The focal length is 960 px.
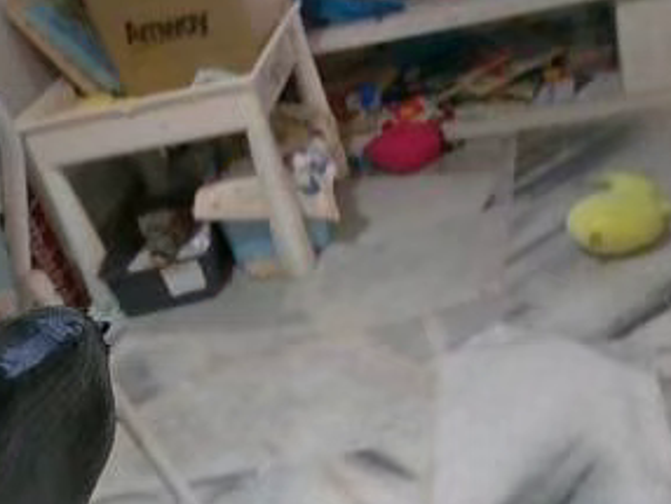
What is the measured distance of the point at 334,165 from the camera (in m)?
1.81

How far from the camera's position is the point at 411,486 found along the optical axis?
1.23 meters

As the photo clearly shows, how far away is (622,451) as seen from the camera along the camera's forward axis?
46.81 inches

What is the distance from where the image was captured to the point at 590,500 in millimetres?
1134

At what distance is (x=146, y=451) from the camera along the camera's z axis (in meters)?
1.01

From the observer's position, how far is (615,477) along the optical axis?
45.42 inches

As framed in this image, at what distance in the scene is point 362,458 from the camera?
130.4 cm

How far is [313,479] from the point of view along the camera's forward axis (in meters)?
1.30

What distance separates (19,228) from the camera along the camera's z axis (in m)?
0.91

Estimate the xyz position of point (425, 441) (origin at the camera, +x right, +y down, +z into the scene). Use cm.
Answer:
(12.3, 26.1, 129.9)
